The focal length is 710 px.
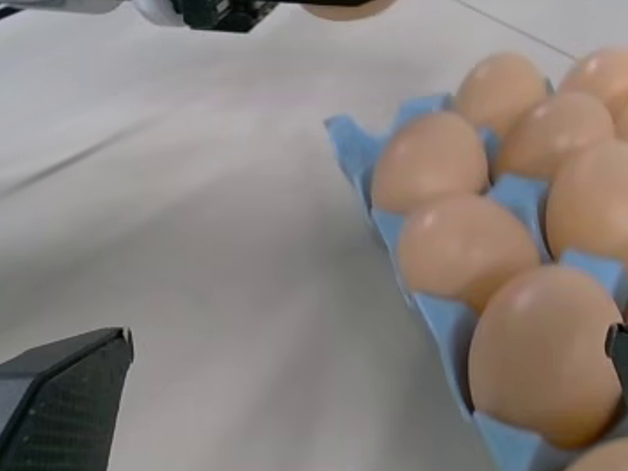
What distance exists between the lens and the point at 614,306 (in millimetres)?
173

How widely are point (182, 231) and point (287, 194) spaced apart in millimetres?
50

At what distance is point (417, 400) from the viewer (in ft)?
0.700

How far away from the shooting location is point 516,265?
0.199 metres

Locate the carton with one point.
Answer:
[447,324]

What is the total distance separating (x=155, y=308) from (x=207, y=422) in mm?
63

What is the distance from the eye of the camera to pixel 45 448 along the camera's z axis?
0.235 ft

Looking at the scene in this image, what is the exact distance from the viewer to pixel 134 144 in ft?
1.234

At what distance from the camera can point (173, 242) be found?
11.72 inches

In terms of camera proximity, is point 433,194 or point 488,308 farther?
point 433,194

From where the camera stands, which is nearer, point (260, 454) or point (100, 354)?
point (100, 354)

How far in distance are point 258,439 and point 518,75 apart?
18.0 centimetres

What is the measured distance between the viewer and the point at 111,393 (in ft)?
0.304

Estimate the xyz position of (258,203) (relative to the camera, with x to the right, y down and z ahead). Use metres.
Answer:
(-0.024, -0.014, 0.316)

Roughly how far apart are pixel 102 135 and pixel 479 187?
0.740 ft

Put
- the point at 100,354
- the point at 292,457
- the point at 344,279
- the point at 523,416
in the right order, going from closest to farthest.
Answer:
the point at 100,354 → the point at 523,416 → the point at 292,457 → the point at 344,279

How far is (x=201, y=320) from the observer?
10.02 inches

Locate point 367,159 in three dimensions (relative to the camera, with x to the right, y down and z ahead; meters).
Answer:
(0.021, -0.030, 0.278)
